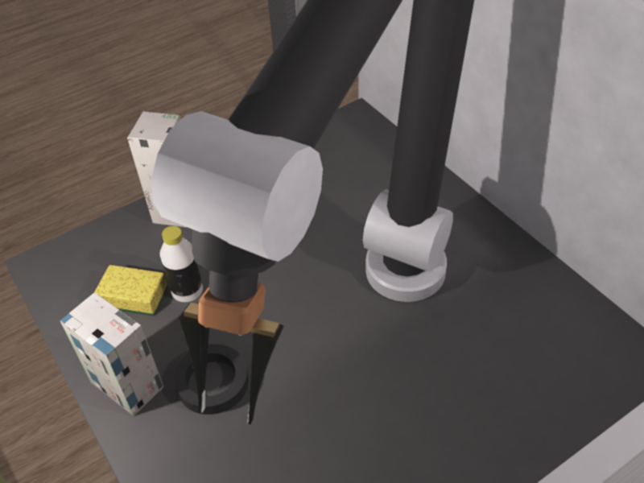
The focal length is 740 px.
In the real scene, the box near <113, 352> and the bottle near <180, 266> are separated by 22.3 cm, point to point.
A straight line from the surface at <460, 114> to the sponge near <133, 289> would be 65.1 cm long.
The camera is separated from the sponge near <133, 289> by 122.9 cm.
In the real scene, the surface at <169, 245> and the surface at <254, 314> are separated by 49.7 cm, point to point.
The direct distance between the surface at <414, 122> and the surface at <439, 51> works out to 11.2 cm.
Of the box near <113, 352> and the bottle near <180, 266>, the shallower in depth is the box.
